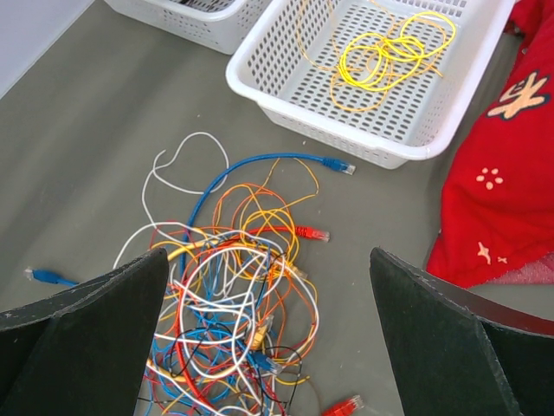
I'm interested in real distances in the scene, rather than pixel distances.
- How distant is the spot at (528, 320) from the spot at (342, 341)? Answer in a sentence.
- The segment joining the spot at (342, 341) and the spot at (528, 320) has a length of 12.6 inches.
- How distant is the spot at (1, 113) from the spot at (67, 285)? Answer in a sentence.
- The segment joining the spot at (67, 285) and the spot at (1, 113) has a length of 13.6 inches.
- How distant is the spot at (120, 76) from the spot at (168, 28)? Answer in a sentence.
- The segment joining the spot at (168, 28) and the spot at (120, 76) has a length of 4.5 inches.
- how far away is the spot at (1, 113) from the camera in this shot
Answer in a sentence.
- The picture puts the spot at (1, 113) at a depth of 22.1 inches.
